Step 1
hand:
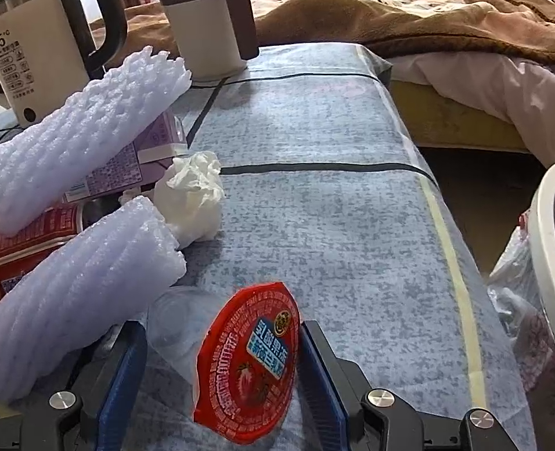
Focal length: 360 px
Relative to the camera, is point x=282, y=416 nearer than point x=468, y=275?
yes
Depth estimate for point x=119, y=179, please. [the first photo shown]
16.9 cm
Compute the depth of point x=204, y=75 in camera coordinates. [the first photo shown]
35.8 cm
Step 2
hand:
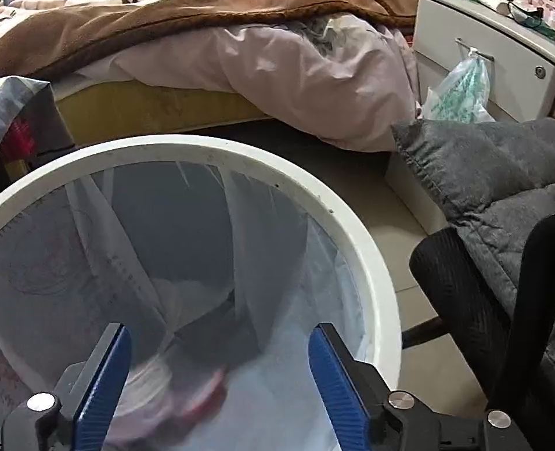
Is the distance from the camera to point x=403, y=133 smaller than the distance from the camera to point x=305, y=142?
yes
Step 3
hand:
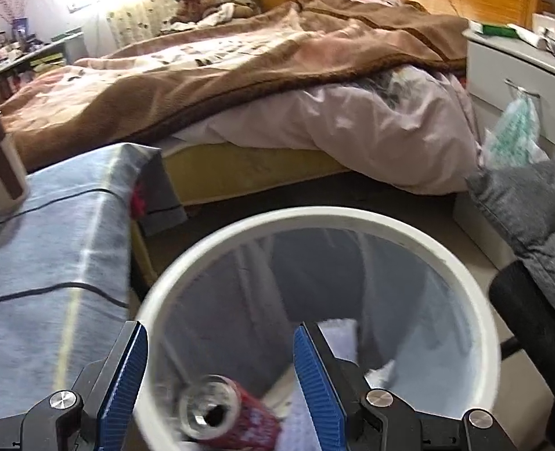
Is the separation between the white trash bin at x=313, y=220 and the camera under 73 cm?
yes
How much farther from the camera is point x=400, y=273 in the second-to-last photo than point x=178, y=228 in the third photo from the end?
64.6 cm
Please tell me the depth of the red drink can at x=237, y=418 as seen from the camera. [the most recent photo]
20.3 cm
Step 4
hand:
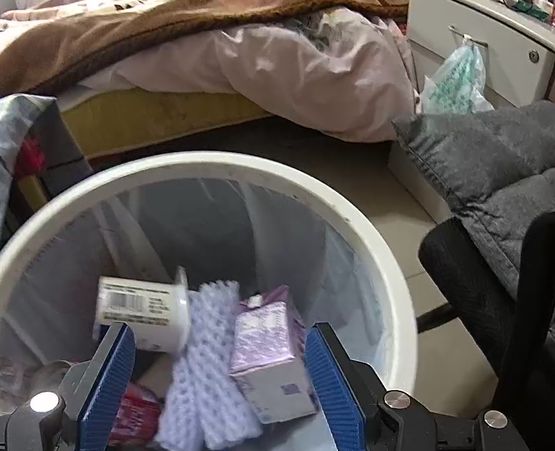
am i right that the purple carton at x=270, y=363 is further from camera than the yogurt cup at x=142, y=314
no
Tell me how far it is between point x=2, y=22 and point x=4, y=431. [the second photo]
174.5 cm
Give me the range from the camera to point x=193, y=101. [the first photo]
31.3 cm
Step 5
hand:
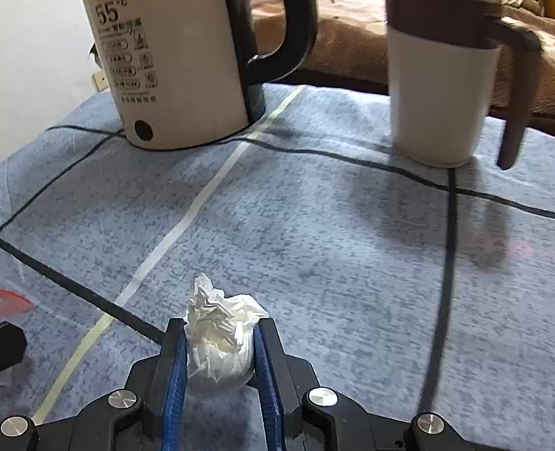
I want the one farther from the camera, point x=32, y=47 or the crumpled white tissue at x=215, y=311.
point x=32, y=47
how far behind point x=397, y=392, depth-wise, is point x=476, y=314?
2.2 cm
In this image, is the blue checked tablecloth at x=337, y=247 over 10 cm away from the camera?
yes
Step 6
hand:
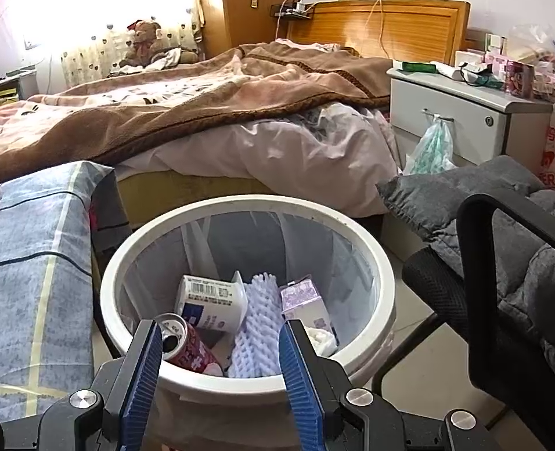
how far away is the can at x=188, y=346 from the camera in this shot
26.5 cm
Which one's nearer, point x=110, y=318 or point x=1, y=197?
point x=110, y=318
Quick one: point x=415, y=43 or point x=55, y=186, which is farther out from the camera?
point x=415, y=43
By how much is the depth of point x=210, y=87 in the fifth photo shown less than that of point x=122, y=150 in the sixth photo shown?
50.5 cm
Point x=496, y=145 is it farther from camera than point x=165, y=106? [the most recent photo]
no
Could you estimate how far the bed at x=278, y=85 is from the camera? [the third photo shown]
72.7 cm
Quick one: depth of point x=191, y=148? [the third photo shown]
74.7 cm
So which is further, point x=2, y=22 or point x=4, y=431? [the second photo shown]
point x=2, y=22
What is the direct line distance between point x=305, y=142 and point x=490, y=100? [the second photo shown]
57.1 cm
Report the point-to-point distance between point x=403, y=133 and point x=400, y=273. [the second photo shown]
50.5 cm
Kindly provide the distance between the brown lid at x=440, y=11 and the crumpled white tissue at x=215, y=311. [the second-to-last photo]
20.6 cm
